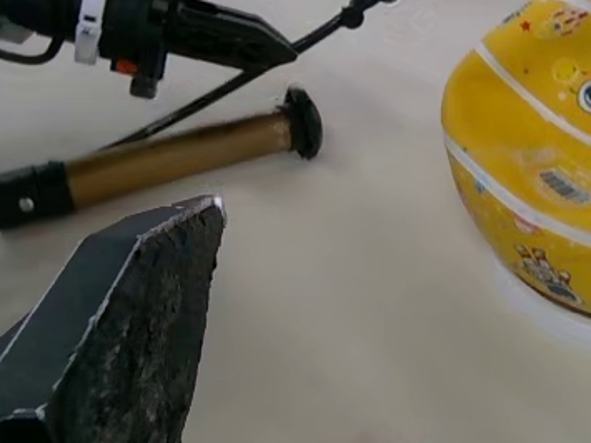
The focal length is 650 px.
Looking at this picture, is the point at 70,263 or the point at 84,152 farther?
the point at 84,152

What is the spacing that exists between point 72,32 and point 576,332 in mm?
297

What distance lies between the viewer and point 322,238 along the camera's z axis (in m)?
0.359

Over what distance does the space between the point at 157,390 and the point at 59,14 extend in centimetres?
31.4

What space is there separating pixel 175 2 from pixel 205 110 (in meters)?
0.125

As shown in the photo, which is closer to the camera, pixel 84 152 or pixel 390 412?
pixel 390 412

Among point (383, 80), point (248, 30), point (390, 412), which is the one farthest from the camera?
point (383, 80)

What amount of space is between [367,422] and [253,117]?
0.213m

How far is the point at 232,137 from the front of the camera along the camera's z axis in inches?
15.92

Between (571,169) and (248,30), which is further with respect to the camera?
(248,30)

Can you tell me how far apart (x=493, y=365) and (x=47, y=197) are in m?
0.247

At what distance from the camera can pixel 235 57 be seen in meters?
0.380

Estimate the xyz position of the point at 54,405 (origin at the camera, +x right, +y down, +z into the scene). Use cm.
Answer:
(-2.0, 1.6, 6.0)

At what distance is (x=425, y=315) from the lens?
1.026 feet

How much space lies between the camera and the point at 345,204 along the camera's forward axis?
0.382m

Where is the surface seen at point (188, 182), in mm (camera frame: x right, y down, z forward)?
(-62, -24, 401)

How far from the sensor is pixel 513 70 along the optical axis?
0.984 ft

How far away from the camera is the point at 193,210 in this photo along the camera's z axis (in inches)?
3.78

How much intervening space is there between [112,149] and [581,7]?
0.263 m

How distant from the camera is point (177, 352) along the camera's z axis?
8.6cm

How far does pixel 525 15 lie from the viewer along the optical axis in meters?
0.292

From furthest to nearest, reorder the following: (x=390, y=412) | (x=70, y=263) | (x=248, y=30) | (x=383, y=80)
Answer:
(x=383, y=80)
(x=248, y=30)
(x=390, y=412)
(x=70, y=263)

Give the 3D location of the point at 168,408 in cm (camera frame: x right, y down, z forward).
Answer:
(-1.5, 2.2, 8.3)
